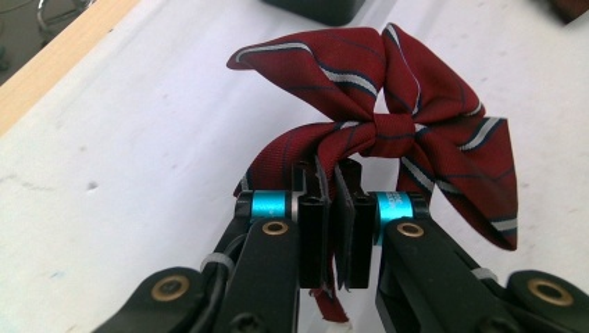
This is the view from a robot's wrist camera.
Is point (452, 39) further back in the scene than point (385, 196)? Answer: Yep.
Is point (120, 199) further back in the scene than the striped bow at pixel (388, 125)? Answer: Yep.
Is point (147, 211) further back in the scene than point (86, 40)? Answer: Nope.
